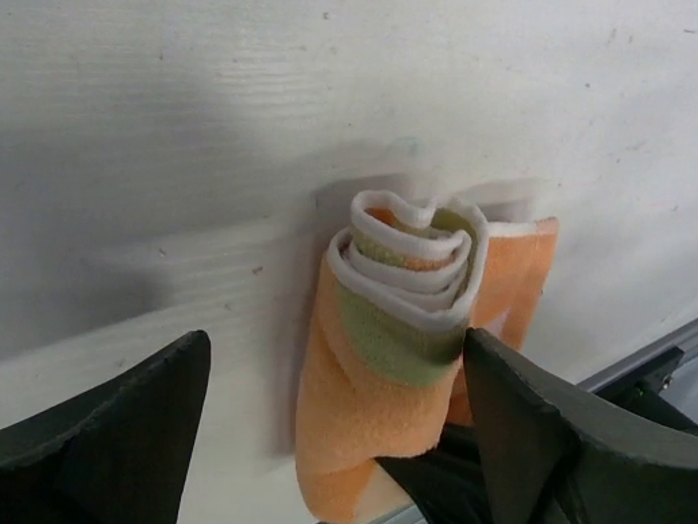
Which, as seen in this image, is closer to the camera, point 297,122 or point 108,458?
point 108,458

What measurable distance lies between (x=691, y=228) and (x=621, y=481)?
392 mm

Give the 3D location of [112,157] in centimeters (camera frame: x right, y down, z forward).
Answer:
(-5.7, -2.5, 12.8)

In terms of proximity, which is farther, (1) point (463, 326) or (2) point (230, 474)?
(2) point (230, 474)

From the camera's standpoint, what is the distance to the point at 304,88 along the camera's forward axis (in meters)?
0.14

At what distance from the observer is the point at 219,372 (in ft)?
0.62

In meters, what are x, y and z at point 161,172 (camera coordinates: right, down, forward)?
(-0.048, -0.023, 0.137)

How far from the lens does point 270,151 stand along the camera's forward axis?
0.15 m

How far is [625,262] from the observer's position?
34.2 centimetres

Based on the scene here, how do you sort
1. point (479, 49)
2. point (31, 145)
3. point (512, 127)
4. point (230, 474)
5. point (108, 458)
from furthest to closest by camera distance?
point (230, 474)
point (512, 127)
point (479, 49)
point (31, 145)
point (108, 458)

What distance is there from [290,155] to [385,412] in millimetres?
85

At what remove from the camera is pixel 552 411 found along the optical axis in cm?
8.6

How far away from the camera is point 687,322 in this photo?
52.1cm

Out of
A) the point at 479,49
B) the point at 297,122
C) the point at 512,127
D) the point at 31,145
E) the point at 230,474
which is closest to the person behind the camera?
the point at 31,145

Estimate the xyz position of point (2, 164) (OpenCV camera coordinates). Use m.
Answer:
(-0.076, -0.021, 0.116)

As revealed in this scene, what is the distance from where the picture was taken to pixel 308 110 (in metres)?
0.15

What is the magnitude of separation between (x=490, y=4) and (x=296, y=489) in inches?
9.11

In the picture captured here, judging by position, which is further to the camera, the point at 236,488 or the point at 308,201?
the point at 236,488

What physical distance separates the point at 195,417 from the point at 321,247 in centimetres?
7.2

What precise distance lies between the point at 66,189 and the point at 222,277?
0.05 meters

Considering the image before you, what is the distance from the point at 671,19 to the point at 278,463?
26.6 centimetres

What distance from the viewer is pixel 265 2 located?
0.416ft

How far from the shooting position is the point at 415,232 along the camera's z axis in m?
0.15
